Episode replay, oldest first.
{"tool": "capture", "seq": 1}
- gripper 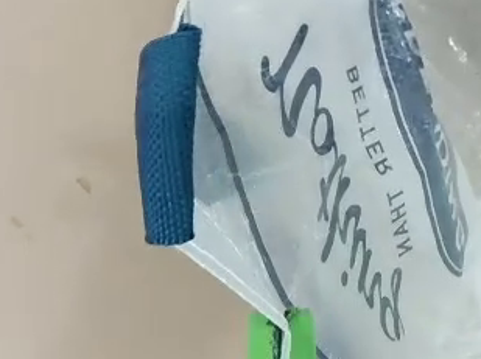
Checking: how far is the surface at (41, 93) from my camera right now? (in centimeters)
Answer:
37.7 centimetres
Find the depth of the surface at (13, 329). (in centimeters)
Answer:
39.3 centimetres
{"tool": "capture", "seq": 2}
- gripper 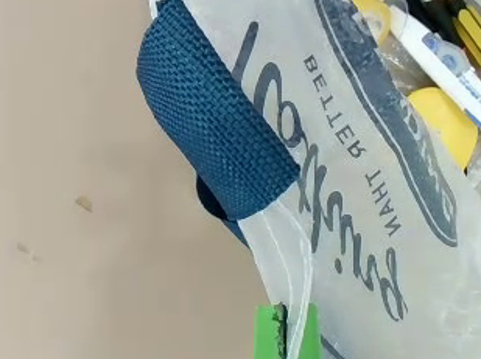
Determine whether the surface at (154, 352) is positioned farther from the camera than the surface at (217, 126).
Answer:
yes
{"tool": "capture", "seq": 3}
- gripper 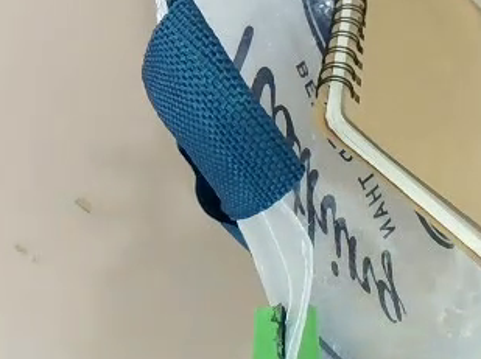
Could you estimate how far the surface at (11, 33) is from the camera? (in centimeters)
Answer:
37.6 centimetres
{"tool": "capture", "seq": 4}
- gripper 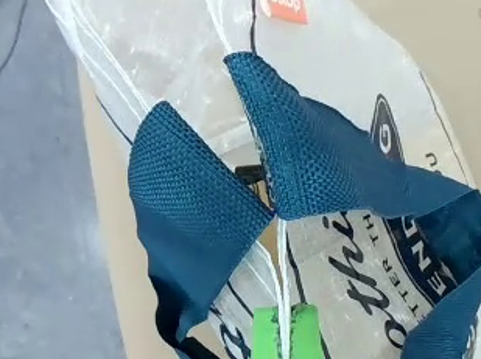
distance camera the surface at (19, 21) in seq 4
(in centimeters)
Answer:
152.0 centimetres
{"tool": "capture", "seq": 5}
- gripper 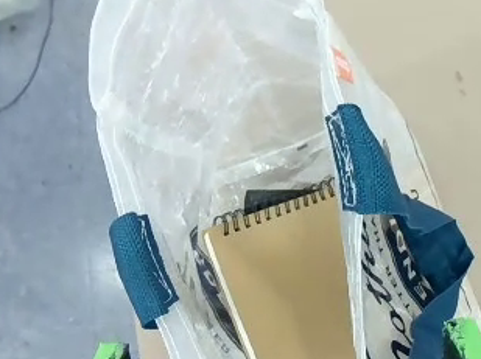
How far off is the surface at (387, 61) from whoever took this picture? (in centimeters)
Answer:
47.8 centimetres
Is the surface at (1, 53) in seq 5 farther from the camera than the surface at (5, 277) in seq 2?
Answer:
yes
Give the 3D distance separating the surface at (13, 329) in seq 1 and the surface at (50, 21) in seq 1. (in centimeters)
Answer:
22.7 centimetres
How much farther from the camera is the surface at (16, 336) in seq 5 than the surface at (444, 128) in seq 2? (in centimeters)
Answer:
124.9 centimetres
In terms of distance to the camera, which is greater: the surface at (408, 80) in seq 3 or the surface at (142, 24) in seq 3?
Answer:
the surface at (142, 24) in seq 3
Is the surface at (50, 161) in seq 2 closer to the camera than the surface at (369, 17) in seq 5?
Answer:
yes
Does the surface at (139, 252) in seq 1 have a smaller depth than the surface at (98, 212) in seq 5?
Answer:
yes
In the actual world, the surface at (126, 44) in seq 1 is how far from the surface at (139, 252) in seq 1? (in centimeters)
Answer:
14.3 centimetres
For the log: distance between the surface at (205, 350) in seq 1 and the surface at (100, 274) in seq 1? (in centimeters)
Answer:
9.3 centimetres
